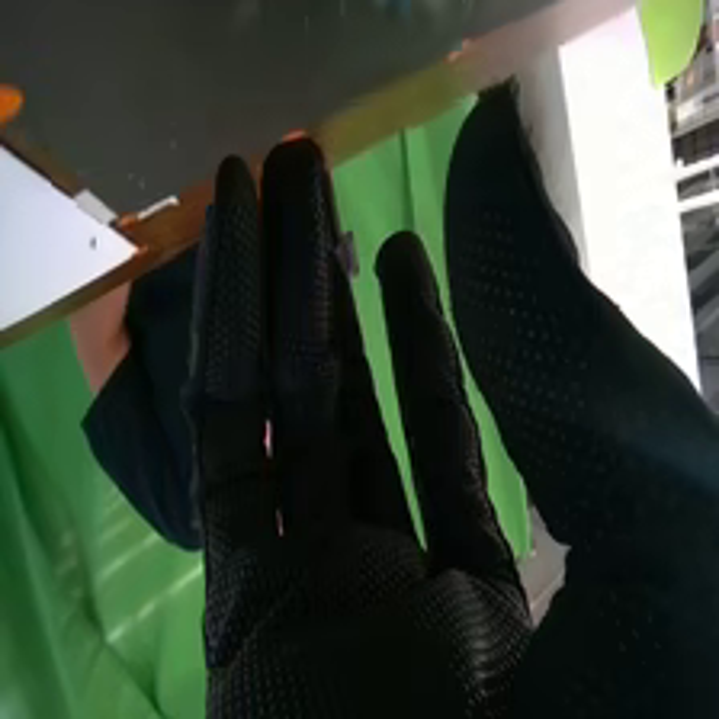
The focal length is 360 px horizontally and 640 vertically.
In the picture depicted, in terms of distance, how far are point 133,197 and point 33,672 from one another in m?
1.285

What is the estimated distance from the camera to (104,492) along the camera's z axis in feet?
3.583

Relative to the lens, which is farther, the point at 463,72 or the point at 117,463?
the point at 117,463

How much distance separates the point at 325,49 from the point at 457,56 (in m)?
0.160

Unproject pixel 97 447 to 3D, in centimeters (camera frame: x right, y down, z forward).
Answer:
(-48.4, 9.3, 65.6)

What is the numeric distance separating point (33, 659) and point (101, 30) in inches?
53.93

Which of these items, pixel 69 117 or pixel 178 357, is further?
pixel 178 357

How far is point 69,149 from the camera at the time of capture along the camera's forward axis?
0.142 metres

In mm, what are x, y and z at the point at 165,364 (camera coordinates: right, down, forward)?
(-363, 8, 663)

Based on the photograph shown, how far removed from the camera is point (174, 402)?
0.673 m

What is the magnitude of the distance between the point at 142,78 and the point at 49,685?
136.3 cm

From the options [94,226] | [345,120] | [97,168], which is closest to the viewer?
[97,168]

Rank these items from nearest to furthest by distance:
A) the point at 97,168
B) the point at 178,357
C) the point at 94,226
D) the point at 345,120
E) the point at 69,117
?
the point at 69,117, the point at 97,168, the point at 94,226, the point at 345,120, the point at 178,357

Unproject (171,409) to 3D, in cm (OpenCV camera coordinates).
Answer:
(-35.8, 5.5, 67.5)

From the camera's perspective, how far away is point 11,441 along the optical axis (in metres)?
1.009

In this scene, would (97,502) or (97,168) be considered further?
(97,502)

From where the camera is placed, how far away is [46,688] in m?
1.040

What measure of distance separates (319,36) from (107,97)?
3.60 inches

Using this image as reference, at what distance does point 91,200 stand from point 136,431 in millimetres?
565

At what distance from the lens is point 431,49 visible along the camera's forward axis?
0.870 feet

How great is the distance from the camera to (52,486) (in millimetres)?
1045

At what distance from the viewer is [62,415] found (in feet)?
3.433

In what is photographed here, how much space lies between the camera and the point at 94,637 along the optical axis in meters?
1.086
